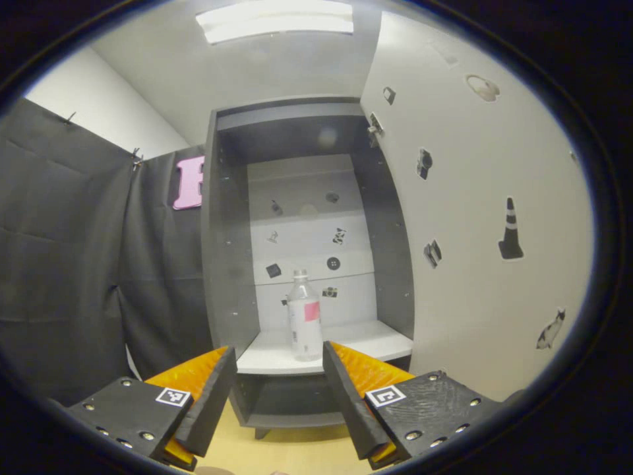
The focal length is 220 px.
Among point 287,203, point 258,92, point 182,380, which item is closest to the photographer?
point 182,380

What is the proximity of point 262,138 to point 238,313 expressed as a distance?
1.720 ft

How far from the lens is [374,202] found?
574 millimetres

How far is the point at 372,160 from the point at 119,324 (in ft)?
4.264

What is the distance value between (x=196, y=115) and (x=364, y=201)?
2.613 meters

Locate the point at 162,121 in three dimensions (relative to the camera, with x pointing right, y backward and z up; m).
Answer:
(-1.816, -1.708, 1.701)

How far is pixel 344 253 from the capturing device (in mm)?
646

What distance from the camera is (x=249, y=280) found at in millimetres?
552

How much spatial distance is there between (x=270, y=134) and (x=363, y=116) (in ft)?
0.844

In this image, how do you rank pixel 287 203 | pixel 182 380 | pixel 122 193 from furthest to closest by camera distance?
pixel 122 193, pixel 287 203, pixel 182 380

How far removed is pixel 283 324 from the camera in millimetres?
591

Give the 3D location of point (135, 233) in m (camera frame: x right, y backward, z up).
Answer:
(-0.918, -0.787, 0.029)

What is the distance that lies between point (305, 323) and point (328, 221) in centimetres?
40.0

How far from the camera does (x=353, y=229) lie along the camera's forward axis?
66.7 centimetres

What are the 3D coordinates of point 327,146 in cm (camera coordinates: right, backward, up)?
(4.7, -63.9, 34.1)

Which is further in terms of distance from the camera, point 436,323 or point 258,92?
point 258,92

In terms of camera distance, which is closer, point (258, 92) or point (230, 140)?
point (230, 140)

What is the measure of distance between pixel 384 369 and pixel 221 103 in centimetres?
280.6

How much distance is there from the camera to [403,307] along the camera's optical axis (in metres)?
0.425

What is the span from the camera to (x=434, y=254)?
0.945ft

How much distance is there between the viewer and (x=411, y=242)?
367mm

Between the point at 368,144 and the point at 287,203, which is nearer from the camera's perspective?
the point at 368,144

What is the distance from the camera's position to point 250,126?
44.0 centimetres
